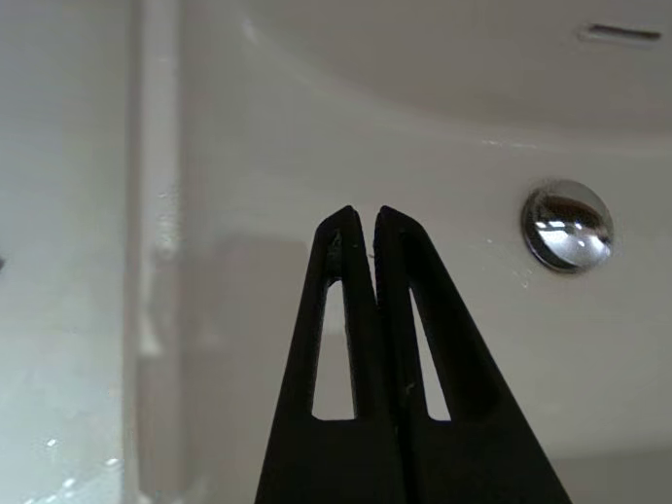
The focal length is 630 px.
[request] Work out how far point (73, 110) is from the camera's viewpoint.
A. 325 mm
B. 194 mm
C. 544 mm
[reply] A.
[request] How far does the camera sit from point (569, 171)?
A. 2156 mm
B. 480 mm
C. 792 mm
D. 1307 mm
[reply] B.
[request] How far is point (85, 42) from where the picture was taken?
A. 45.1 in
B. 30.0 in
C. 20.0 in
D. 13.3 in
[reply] D.
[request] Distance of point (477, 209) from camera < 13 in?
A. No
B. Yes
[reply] A.
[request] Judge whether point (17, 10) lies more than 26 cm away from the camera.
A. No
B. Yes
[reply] B.
